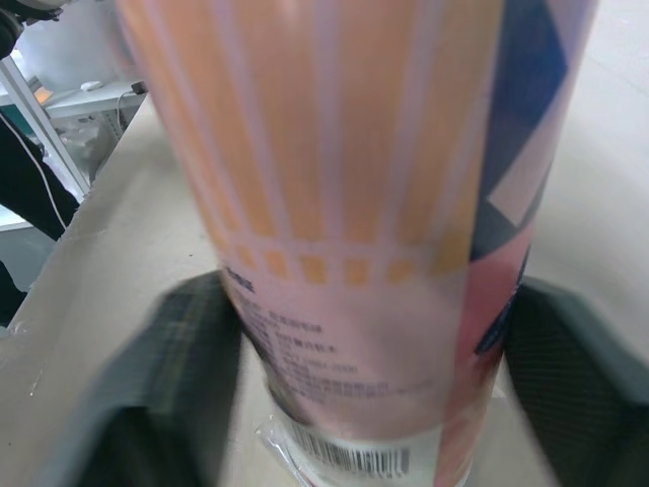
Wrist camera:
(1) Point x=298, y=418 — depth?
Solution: 7.5 centimeters
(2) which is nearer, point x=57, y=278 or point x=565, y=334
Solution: Point x=565, y=334
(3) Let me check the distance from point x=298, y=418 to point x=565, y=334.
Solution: 5.0 centimeters
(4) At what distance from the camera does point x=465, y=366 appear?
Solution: 6.4 centimeters
